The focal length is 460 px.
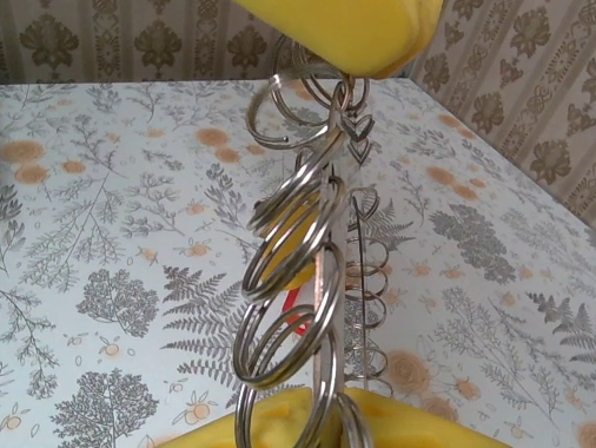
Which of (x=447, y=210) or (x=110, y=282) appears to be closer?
(x=110, y=282)

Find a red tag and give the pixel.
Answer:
(291,301)

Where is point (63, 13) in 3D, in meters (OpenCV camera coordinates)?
(-0.304, -0.272, 0.609)

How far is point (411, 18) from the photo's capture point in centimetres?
8.1

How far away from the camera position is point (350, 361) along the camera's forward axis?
0.37 meters

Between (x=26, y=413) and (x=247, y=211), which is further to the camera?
(x=247, y=211)

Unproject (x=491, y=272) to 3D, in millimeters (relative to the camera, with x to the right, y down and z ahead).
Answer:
(212, 53, 492)

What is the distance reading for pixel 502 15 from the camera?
719 mm

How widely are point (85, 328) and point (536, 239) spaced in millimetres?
504

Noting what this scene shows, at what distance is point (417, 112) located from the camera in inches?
29.78

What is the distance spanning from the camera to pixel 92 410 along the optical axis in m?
0.30

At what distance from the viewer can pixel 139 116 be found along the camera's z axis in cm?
57.6

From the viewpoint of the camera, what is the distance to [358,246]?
471 millimetres

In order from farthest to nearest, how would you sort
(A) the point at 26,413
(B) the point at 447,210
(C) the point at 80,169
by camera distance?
(B) the point at 447,210
(C) the point at 80,169
(A) the point at 26,413

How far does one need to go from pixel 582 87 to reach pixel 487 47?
0.18 metres

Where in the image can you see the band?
(325, 342)

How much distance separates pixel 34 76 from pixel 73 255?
0.38 m

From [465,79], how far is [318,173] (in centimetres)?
80.0

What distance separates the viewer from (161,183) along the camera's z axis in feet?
1.61
